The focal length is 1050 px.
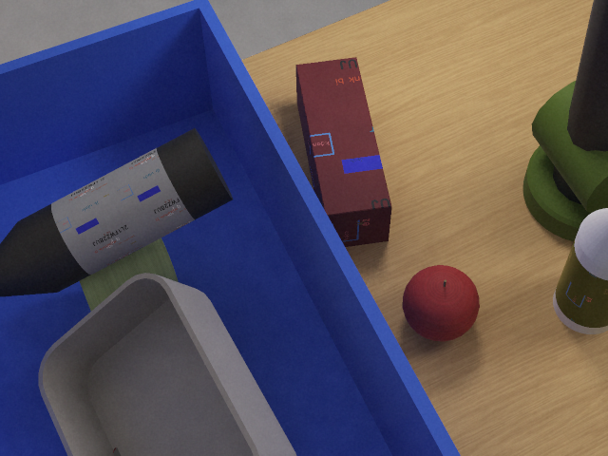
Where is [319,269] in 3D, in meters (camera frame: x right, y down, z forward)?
(0.015, 0.039, 1.007)

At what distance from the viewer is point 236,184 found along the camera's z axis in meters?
1.175

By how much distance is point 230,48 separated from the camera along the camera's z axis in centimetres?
106.1

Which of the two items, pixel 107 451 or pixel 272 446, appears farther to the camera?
pixel 107 451

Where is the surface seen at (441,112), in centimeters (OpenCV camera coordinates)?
(16.0, -13.5, 122.9)

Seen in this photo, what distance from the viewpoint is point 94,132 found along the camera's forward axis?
1177 mm

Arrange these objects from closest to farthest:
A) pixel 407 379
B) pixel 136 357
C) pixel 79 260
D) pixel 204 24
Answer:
pixel 407 379, pixel 79 260, pixel 136 357, pixel 204 24

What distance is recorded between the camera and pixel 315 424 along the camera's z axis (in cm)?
102.4

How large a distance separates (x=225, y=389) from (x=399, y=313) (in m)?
0.265

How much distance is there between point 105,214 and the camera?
37.40 inches

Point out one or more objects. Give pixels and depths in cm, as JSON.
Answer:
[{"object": "box", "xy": [343, 150], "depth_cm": 111.7}]

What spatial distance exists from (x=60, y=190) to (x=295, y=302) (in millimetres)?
299

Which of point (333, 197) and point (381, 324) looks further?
point (333, 197)

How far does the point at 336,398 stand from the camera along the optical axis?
3.404 ft

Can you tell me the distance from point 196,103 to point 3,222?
254 mm

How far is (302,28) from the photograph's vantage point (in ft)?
7.252

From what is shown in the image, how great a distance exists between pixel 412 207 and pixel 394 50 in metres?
0.228

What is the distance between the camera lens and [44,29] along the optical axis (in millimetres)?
2217
